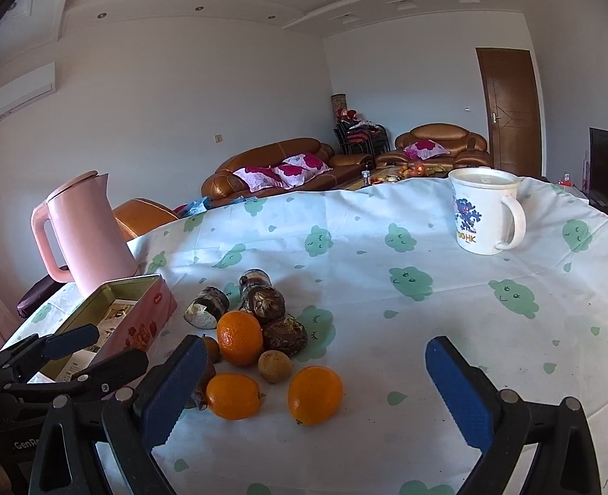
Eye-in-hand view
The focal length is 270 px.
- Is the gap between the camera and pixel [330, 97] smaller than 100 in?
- No
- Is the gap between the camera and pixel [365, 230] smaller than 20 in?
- Yes
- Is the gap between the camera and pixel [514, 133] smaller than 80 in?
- No
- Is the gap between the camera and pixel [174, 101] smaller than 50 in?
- No
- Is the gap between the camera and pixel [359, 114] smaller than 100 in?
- No
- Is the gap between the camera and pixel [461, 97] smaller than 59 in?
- No
